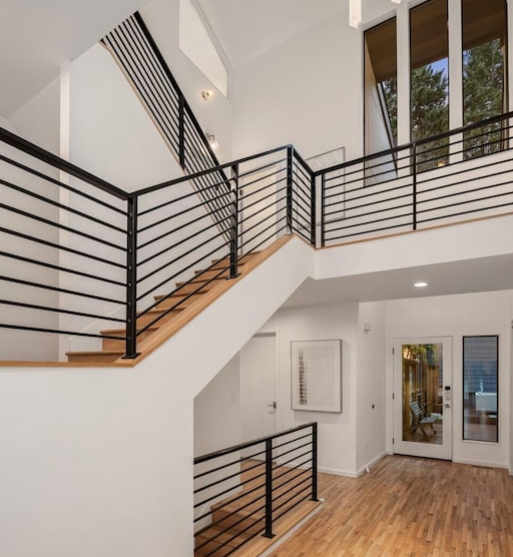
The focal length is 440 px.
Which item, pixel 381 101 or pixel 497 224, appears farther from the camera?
pixel 381 101

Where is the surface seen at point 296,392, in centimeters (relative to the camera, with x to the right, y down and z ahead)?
(59, 170, 647)

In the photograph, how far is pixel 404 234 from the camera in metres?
4.03

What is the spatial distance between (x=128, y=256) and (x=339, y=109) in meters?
4.95

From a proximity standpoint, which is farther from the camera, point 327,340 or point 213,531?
point 327,340

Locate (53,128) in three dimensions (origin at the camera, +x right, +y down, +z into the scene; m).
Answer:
(-1.56, -1.15, 3.47)

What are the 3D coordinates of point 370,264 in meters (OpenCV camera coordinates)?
(1.11, -0.13, 4.23)

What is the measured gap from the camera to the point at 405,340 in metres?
7.34

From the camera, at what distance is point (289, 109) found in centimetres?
697

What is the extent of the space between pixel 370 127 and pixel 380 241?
9.19 feet

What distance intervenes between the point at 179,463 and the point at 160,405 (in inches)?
16.4

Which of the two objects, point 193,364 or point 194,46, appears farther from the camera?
point 194,46

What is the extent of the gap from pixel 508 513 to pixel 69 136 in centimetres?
555

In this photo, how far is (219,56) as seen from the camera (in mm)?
7381

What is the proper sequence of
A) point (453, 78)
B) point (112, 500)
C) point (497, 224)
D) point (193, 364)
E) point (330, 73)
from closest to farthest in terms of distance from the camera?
point (112, 500) < point (193, 364) < point (497, 224) < point (453, 78) < point (330, 73)

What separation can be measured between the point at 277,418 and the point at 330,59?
546cm

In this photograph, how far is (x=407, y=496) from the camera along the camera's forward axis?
5126 millimetres

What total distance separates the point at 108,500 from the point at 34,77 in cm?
294

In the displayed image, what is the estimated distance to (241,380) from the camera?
7205 mm

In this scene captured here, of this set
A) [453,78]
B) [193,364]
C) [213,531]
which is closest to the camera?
[193,364]

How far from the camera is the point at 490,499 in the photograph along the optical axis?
4979 millimetres

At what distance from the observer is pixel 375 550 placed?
370cm

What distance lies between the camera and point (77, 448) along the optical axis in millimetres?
2068
